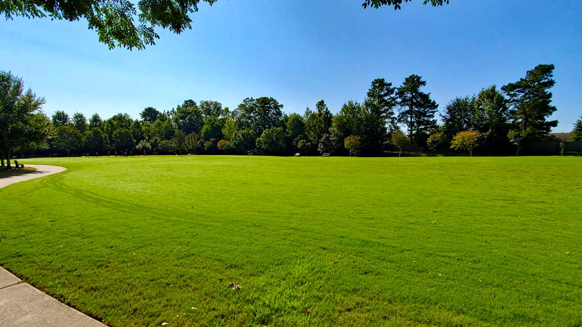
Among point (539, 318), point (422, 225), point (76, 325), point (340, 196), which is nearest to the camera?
point (76, 325)

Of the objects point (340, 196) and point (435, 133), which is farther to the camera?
point (435, 133)

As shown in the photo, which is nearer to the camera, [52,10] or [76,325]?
[76,325]

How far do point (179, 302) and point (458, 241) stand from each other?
229 inches

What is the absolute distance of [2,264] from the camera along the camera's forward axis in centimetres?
372

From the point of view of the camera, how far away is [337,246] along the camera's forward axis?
5312 millimetres

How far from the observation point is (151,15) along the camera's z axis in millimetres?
3973

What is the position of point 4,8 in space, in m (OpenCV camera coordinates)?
(-4.21, -2.27, 3.28)

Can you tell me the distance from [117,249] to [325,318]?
4.24 meters

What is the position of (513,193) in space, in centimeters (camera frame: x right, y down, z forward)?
(1010, 143, 1250)

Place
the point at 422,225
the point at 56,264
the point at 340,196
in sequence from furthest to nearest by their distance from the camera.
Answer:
the point at 340,196, the point at 422,225, the point at 56,264

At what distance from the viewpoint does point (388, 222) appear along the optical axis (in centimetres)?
728

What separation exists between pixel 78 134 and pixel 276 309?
98.0 m

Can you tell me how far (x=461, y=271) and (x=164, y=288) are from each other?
15.5 feet

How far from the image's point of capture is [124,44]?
13.9 ft

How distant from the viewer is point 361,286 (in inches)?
147

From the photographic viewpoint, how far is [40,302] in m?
2.81

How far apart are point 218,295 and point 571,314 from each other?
4.38 meters

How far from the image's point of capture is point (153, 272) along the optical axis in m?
3.78

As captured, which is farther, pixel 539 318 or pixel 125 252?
pixel 125 252

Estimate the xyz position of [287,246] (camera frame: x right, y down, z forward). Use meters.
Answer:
(-0.10, 1.78, 5.22)

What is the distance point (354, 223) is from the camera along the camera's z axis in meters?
7.15

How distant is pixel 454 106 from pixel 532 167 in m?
47.8
